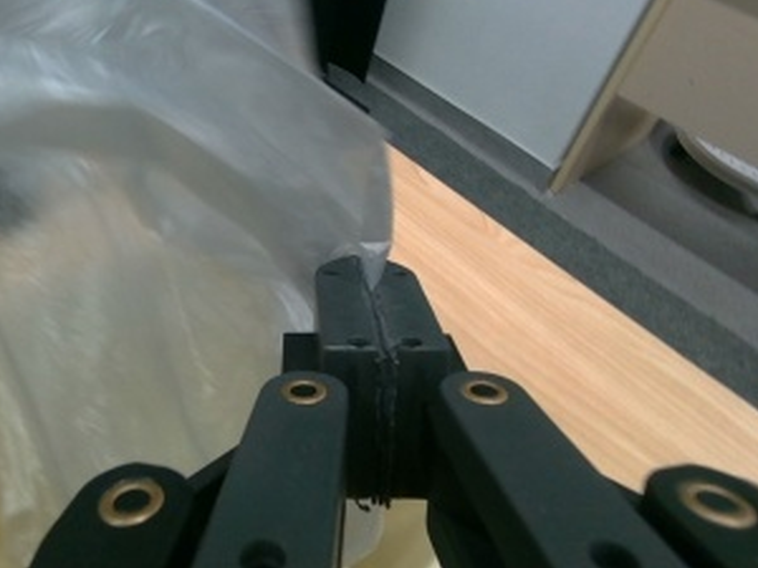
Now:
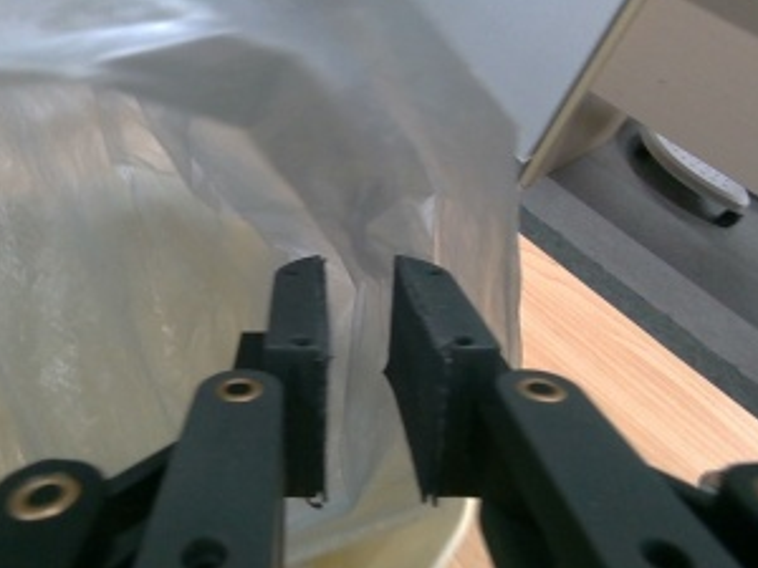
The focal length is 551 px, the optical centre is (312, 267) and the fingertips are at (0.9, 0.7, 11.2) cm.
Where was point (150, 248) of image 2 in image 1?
[182, 300]
